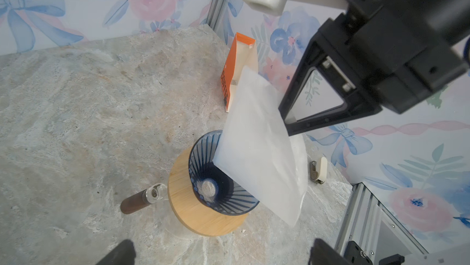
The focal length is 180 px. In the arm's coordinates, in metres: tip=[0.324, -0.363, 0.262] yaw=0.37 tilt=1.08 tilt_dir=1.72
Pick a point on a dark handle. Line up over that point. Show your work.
Dark handle: pixel (135, 203)
Spot straight below the gripper: (163, 263)
Error right in the picture ≈ -0.055 m
Error up in the picture ≈ 0.063 m
Picture right, in the arm's axes = (cos(yaw), sin(yaw)) = (cos(0.37), sin(0.37)) = (0.932, 0.362)
Picture up, in the arm's axes = (-sin(yaw), cos(yaw)) = (-0.362, 0.932)
Move = error right · picture right + error up · picture up = -0.055 · (0.932, 0.362) + 0.063 · (-0.362, 0.932) = (-0.074, 0.039) m
Goal = tip + move = (0.324, -0.363) + (-0.074, 0.039) = (0.250, -0.324) m
Distance to move = √((-0.074)² + 0.039²) = 0.084 m
Lined up before moving (within 0.02 m)? 0.084 ≥ 0.02, so no
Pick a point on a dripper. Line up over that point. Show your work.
Dripper: pixel (214, 185)
Spot straight below the gripper: (163, 263)
Error right in the picture ≈ 0.049 m
Error up in the picture ≈ 0.091 m
Picture right, in the arm's axes = (cos(yaw), sin(yaw)) = (cos(0.37), sin(0.37)) = (0.932, 0.362)
Picture up, in the arm's axes = (-sin(yaw), cos(yaw)) = (-0.362, 0.932)
Move = error right · picture right + error up · picture up = 0.049 · (0.932, 0.362) + 0.091 · (-0.362, 0.932) = (0.013, 0.103) m
Goal = tip + move = (0.324, -0.363) + (0.013, 0.103) = (0.337, -0.260) m
Distance to move = √(0.013² + 0.103²) = 0.104 m
Lined up before moving (within 0.02 m)? 0.104 ≥ 0.02, so no
